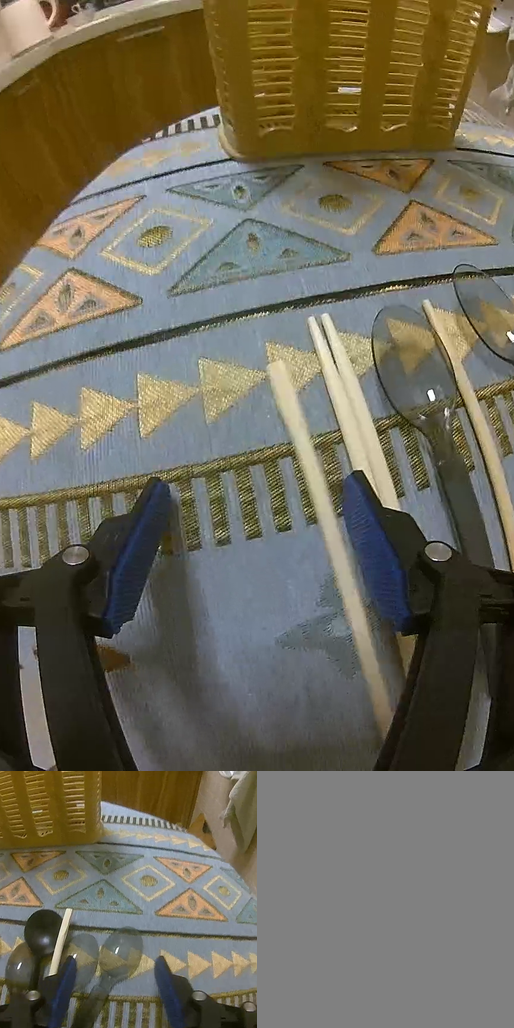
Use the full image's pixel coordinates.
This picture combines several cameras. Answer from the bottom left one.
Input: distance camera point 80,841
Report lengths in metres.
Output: approx. 0.236 m
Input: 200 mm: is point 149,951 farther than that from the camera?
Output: nope
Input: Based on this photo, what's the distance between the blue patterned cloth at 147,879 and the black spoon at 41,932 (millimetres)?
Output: approx. 129 mm
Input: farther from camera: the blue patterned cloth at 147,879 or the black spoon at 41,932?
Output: the blue patterned cloth
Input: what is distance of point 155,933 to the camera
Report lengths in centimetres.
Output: approx. 16.8 cm
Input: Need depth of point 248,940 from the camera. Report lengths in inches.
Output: approx. 6.8 in
